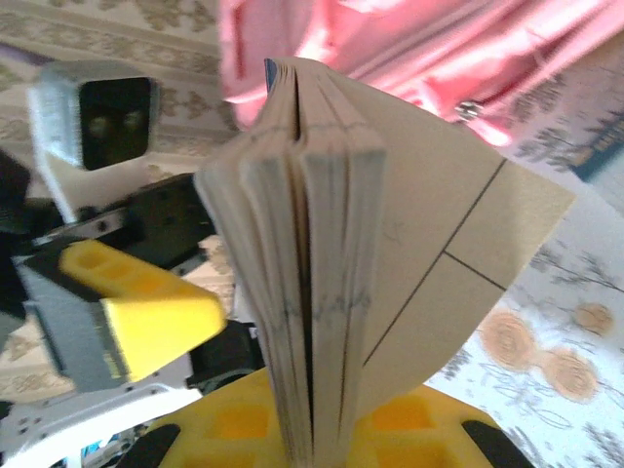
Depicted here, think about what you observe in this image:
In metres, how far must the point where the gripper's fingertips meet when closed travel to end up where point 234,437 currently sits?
0.035

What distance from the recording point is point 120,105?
173 millimetres

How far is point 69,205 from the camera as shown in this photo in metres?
0.189

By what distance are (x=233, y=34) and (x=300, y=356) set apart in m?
0.367

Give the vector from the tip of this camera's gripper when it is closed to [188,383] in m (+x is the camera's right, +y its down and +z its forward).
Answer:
(-0.135, 0.124, 0.309)

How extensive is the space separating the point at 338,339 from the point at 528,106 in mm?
244

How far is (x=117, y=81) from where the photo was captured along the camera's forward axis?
16.5cm

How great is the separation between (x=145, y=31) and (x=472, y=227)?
26.80 inches

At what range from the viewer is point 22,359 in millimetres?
566

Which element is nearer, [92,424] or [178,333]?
[178,333]

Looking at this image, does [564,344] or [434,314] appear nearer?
[434,314]

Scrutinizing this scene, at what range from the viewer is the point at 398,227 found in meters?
0.073

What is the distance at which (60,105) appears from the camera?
0.158 meters

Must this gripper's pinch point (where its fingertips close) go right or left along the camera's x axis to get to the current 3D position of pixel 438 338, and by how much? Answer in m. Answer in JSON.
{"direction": "right", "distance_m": 0.023}

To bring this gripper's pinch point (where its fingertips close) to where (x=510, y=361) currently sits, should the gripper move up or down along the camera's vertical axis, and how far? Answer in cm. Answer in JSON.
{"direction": "down", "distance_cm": 5.1}

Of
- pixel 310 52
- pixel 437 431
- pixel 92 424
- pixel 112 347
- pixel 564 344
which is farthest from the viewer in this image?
pixel 92 424

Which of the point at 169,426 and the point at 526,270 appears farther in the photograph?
the point at 526,270

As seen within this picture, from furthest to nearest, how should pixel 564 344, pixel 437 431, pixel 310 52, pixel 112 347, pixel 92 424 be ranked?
pixel 92 424 → pixel 310 52 → pixel 564 344 → pixel 112 347 → pixel 437 431

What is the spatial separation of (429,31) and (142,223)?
7.17 inches

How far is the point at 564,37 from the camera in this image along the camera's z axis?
7.28 inches

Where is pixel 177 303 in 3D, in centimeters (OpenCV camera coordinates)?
(-4.9, 2.5, 13.5)

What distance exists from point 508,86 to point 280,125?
20.3 centimetres

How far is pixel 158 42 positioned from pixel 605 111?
0.625 metres

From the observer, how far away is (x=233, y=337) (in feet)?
1.460

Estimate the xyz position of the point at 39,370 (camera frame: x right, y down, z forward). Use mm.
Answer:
(-426, 212, 582)

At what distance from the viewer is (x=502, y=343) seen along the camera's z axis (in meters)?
0.260

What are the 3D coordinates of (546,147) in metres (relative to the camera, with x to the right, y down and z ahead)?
(0.142, -0.053, 0.232)
